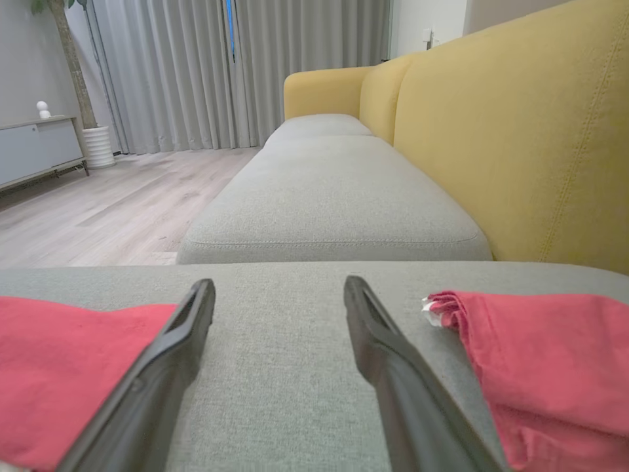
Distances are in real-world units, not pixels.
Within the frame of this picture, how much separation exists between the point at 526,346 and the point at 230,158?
3113 mm

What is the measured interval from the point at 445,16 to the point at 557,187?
5.458ft

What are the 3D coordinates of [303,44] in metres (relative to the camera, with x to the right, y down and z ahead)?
(-0.122, -1.854, 3.260)

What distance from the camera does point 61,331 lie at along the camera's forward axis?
0.654 ft

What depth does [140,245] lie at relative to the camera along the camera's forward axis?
1315 millimetres

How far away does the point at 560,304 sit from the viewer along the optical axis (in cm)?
24.5

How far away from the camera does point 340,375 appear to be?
220 mm

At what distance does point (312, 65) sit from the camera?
3.33 meters

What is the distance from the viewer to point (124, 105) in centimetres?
342.9

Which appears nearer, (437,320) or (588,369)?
(588,369)

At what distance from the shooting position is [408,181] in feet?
2.54

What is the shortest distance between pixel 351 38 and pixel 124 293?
3551mm

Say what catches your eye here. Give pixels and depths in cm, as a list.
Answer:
- garment (13, 354): 18.3 cm
- red cloth (562, 360): 19.1 cm

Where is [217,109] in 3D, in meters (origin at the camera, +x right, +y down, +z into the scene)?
(-1.042, -1.354, 3.468)

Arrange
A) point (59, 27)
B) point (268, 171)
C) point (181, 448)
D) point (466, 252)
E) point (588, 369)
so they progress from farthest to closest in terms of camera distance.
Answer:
point (59, 27) → point (268, 171) → point (466, 252) → point (588, 369) → point (181, 448)

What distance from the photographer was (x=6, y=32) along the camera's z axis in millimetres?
2208

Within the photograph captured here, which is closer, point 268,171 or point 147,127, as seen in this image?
point 268,171

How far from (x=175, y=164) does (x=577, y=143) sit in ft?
9.73
